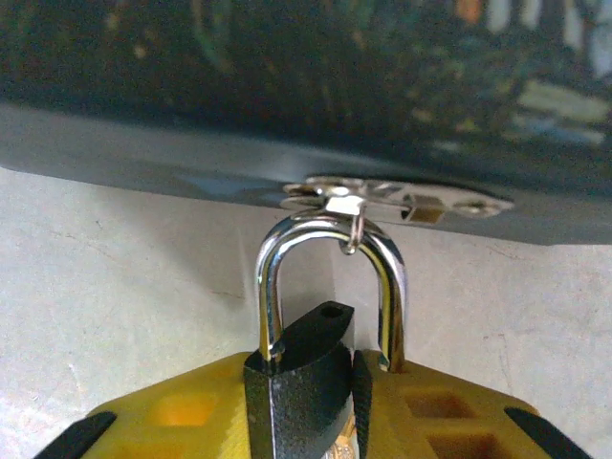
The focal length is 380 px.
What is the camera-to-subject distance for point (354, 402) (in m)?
0.09

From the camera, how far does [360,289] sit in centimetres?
10.6

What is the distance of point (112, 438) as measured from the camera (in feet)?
0.19

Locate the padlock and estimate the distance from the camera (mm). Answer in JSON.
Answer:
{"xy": [298, 367], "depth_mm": 74}

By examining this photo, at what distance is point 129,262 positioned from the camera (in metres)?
0.10

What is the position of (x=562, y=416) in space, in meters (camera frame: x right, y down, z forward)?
(0.081, 0.057, 0.115)

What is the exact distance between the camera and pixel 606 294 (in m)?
0.12

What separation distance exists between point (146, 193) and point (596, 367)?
145 mm

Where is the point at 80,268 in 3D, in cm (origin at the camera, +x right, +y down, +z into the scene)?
(-5.6, 0.9, 9.4)

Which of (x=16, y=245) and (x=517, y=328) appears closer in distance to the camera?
(x=16, y=245)

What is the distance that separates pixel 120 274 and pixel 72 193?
0.02 m

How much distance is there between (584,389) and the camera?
4.59 inches

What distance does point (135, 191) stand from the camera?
0.317 ft

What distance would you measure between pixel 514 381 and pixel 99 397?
0.12m

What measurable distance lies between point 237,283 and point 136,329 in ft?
0.09

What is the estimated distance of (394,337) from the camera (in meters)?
0.07
